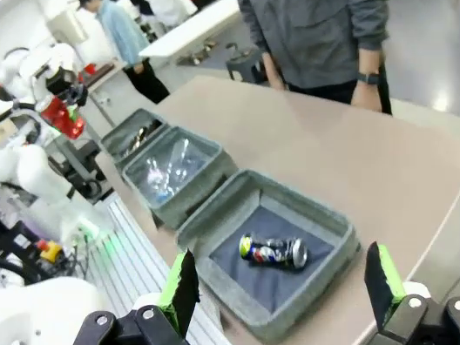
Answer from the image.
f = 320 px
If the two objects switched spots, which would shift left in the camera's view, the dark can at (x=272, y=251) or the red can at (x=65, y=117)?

The dark can

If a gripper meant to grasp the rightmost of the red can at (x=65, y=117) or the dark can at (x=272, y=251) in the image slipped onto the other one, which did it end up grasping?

The red can

